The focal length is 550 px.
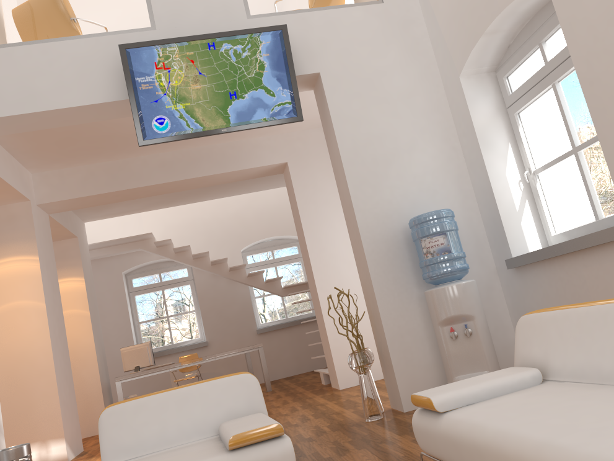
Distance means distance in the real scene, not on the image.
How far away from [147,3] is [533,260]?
152 inches

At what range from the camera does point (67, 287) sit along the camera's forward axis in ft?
27.7

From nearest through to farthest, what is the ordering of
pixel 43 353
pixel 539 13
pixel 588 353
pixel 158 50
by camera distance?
1. pixel 588 353
2. pixel 539 13
3. pixel 158 50
4. pixel 43 353

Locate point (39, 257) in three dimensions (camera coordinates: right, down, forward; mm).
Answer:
(-3115, 318, 6409)

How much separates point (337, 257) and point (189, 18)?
3.49 metres

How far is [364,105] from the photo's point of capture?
16.1 feet

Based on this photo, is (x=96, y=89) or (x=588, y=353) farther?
(x=96, y=89)

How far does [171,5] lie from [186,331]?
8887mm

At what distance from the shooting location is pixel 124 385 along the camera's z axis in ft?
33.1

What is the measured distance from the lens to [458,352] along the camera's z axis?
4.20 meters

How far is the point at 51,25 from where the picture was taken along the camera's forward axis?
4645mm

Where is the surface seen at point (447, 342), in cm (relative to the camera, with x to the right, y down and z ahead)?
(108, 87, 424)

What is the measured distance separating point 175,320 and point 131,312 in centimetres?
195

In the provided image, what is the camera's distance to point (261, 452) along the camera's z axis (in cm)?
254

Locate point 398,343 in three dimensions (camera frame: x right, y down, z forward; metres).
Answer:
(0.75, 0.93, 4.51)

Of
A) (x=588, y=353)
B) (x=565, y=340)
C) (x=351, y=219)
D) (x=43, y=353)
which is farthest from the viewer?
(x=43, y=353)

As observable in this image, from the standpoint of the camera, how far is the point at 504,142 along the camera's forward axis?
471cm

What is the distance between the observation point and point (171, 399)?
3098mm

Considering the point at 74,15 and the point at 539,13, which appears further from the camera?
the point at 74,15

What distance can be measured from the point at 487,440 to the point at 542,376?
68 cm

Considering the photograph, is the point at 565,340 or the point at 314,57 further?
the point at 314,57

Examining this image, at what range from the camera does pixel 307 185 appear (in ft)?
23.8

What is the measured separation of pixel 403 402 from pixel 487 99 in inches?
105
